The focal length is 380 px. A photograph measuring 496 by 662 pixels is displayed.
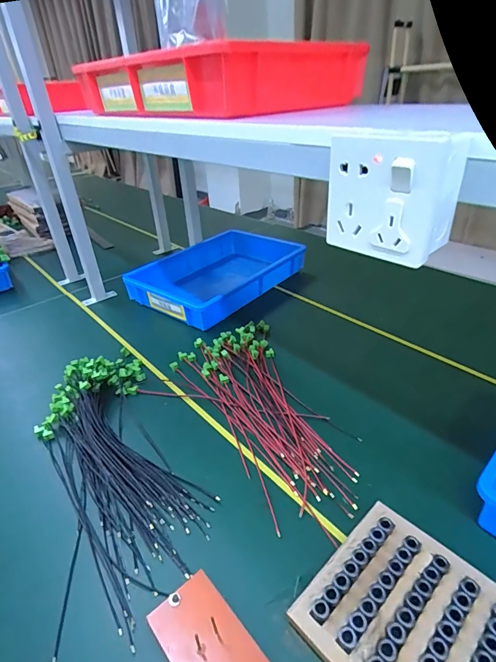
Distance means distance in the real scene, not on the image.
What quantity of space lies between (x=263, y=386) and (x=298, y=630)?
0.376 m

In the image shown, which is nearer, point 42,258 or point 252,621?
point 252,621

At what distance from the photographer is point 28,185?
5.497 ft

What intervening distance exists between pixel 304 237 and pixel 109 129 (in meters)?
1.160

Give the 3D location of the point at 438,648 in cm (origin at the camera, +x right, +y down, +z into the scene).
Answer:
(17.3, 28.8, 34.7)

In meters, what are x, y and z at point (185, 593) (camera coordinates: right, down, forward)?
(-0.067, 0.283, 0.414)

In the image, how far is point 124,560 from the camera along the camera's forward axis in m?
0.453

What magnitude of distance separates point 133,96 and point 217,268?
563mm

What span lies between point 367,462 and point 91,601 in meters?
0.385

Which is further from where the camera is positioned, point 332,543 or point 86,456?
point 86,456

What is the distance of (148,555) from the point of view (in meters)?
0.454

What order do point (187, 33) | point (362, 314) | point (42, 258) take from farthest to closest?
point (42, 258) → point (362, 314) → point (187, 33)

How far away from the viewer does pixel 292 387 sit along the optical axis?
0.687m

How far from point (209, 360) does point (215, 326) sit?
0.147m

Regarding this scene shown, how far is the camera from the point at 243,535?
18.65 inches

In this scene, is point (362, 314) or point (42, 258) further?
point (42, 258)

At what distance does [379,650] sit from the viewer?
1.146 feet

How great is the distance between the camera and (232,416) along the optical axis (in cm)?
63.8

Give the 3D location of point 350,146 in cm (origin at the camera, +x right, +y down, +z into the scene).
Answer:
(7.5, -13.4, 28.0)

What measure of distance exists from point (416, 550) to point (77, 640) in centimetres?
36.7

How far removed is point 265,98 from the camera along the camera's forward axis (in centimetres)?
52.3

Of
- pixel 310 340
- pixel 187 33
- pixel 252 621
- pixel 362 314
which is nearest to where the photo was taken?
pixel 252 621

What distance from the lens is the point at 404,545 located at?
42.5 centimetres
